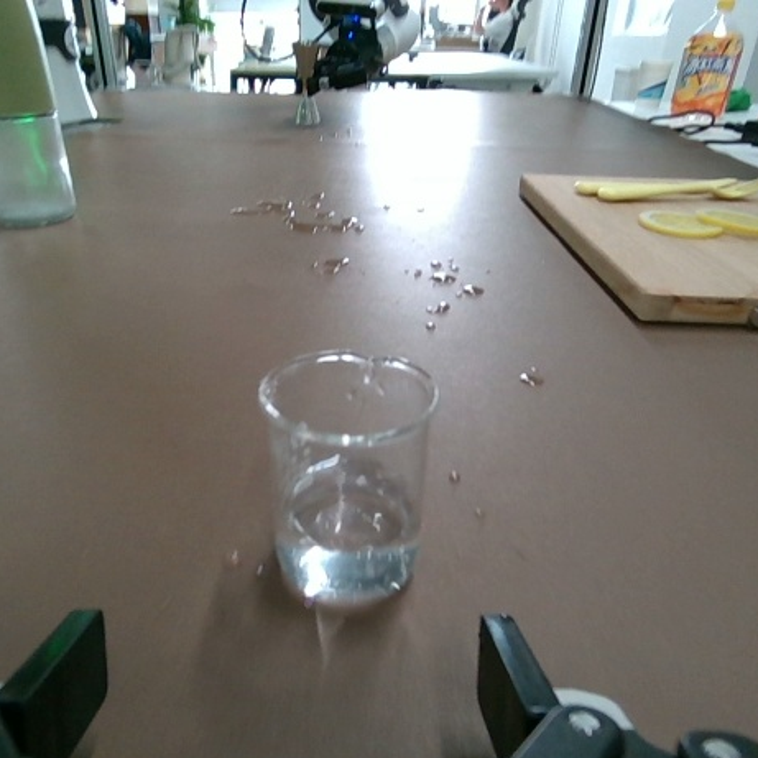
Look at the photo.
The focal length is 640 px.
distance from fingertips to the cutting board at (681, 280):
13 in
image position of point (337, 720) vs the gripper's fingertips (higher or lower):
lower
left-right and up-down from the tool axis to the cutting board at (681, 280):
right: 8 in, up: 4 in
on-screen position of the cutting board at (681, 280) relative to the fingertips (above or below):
above
